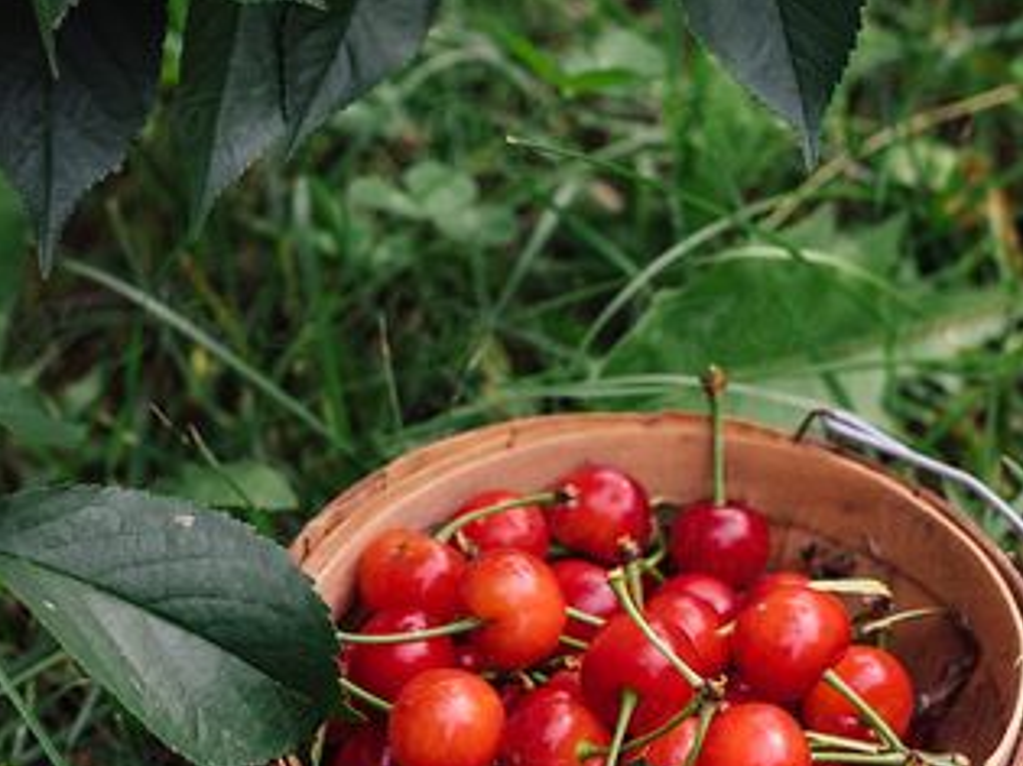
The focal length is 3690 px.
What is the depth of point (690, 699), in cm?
74.0
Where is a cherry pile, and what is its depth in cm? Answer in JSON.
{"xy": [621, 702], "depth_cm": 74.7}
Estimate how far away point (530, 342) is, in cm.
95.4
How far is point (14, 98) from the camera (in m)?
0.70
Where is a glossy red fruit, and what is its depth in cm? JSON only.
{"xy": [446, 728], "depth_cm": 73.1}
